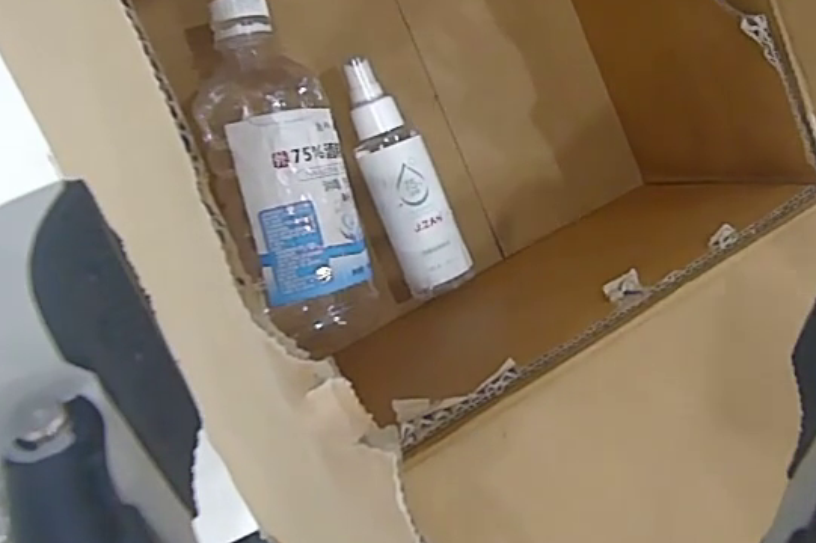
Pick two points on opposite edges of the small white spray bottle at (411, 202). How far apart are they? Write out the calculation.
Physical span: about 14.0 cm
Edge pixels: (353, 59), (446, 289)
Span in the image = sqrt((446 - 353)^2 + (289 - 59)^2) = 248 px
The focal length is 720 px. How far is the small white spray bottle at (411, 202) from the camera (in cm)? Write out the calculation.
Distance = focal length * physical span / span in the image = 720 * 14.0 / 248 = 40.6 cm
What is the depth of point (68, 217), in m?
0.099
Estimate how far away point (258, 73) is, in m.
0.364
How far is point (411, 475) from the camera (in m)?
0.275
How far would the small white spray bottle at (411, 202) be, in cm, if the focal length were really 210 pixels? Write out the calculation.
Distance = focal length * physical span / span in the image = 210 * 14.0 / 248 = 11.9 cm
